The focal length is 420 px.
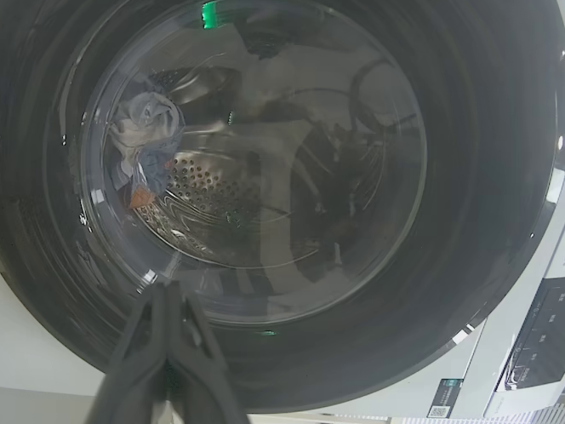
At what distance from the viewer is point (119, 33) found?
295 millimetres

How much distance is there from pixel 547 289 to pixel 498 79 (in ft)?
0.626

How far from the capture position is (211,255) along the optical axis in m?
0.440

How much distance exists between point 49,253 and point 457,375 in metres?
0.405

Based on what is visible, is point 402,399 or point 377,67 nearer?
point 377,67

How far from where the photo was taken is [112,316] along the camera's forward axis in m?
0.374

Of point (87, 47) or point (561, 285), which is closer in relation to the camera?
point (87, 47)

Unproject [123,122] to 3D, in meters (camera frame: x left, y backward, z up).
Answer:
(0.153, -0.388, 0.090)

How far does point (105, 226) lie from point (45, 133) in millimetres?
114

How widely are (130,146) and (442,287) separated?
0.307 meters

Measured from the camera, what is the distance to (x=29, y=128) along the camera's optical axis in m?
0.294

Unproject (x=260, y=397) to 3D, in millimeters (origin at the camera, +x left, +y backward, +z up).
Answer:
(20, -407, -181)

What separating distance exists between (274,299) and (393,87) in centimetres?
21.6

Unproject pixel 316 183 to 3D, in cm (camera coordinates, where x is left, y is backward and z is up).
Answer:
(-3.1, -41.0, 2.7)

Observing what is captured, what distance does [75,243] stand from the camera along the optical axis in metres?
0.350

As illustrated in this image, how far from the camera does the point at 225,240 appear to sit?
1.436 feet

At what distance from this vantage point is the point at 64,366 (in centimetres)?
44.7

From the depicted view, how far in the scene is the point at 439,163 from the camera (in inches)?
14.13

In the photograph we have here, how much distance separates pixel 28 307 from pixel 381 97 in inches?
14.41

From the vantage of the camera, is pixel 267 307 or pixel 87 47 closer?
pixel 87 47

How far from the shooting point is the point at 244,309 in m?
0.416
